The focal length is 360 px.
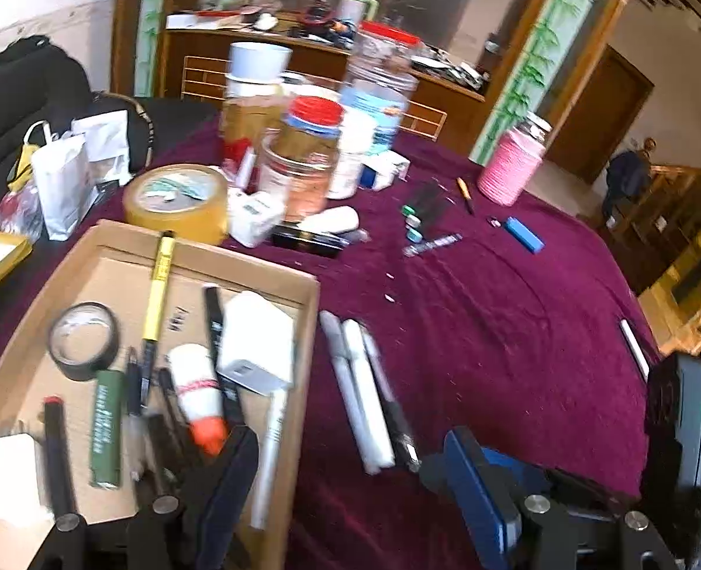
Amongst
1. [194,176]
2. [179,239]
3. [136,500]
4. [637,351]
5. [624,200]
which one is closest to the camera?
[136,500]

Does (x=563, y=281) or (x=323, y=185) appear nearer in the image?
(x=323, y=185)

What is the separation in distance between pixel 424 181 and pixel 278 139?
311 mm

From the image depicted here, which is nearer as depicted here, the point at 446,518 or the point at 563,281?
the point at 446,518

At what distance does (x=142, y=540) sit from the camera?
54 millimetres

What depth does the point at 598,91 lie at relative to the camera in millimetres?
3394

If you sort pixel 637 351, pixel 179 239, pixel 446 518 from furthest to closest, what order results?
pixel 637 351, pixel 179 239, pixel 446 518

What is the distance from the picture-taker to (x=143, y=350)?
215 mm

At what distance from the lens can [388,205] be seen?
487mm

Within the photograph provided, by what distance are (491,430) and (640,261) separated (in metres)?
3.288

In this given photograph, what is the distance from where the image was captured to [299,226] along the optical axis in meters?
0.385

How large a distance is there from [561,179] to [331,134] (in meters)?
4.639

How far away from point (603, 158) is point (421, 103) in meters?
4.538

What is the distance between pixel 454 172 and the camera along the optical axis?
0.655m

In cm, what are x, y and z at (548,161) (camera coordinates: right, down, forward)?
(270.7, -180.4, 426.4)

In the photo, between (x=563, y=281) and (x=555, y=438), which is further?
(x=563, y=281)

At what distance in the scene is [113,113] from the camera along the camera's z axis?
78.7 centimetres

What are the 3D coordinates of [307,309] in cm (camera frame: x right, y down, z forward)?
(-3.2, 1.8, 27.2)

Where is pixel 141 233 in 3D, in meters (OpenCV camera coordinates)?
(-0.171, -0.048, 0.259)

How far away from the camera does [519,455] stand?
10.60 inches

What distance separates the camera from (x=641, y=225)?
2652 millimetres

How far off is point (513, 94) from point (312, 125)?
124.5 centimetres

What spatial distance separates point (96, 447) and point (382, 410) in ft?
0.673
